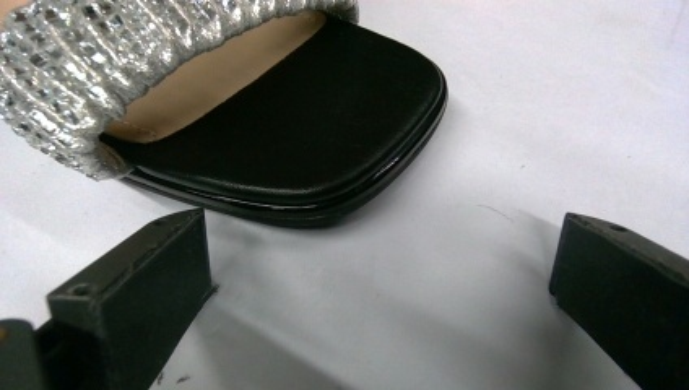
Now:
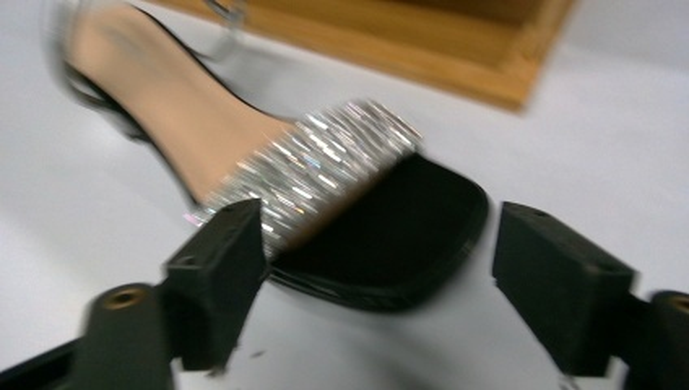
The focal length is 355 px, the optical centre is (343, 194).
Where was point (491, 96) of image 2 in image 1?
out of view
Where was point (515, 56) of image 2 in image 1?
out of view
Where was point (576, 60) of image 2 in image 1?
out of view
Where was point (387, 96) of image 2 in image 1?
out of view
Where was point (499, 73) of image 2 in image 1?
out of view
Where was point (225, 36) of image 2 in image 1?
out of view
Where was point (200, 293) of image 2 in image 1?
on the gripper
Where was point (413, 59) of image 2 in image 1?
out of view
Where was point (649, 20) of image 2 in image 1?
out of view
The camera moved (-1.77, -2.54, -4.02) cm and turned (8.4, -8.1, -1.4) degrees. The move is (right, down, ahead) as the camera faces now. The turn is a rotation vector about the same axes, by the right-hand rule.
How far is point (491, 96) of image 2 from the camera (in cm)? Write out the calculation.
Match in image 1: out of view, so can't triangulate
Depth ≈ 20.1 cm
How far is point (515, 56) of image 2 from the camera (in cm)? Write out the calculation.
Match in image 1: out of view, so can't triangulate
Depth ≈ 22.4 cm
